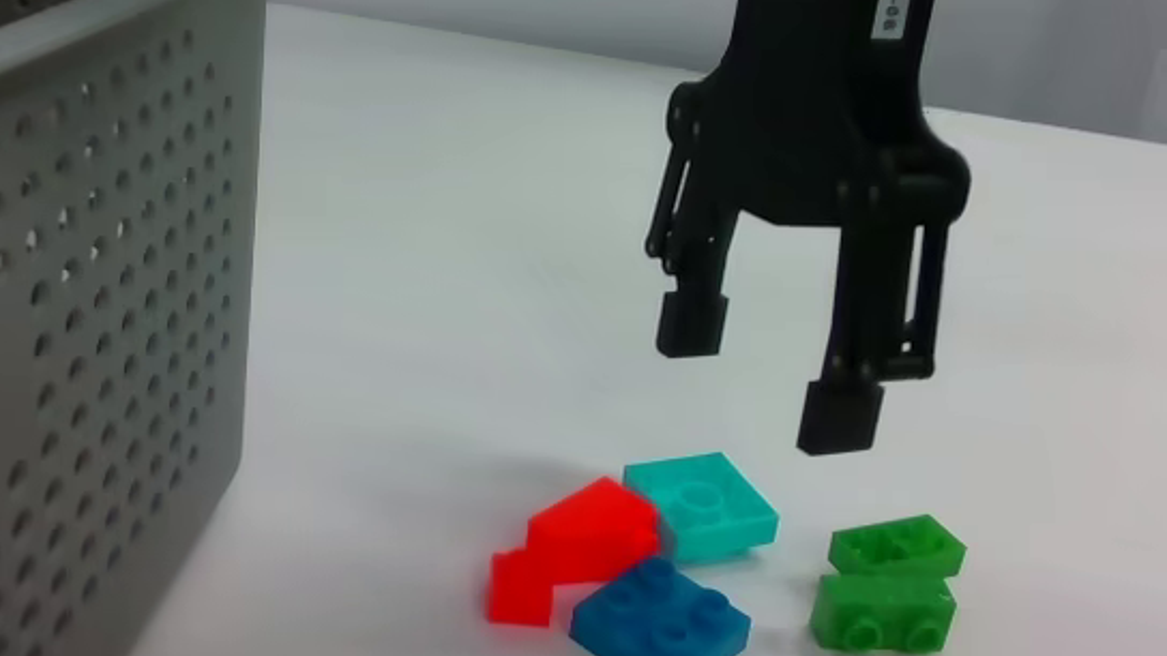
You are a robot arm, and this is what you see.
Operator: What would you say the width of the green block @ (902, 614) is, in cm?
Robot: 1.7 centimetres.
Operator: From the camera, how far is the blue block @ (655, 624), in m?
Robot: 0.309 metres.
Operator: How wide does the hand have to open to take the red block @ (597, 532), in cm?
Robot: 2.3 centimetres.
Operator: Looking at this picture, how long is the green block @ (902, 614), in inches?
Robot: 1.3 inches.
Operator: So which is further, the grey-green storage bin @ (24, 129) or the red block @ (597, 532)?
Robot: The red block.
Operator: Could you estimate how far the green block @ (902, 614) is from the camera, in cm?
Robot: 31.9 centimetres.
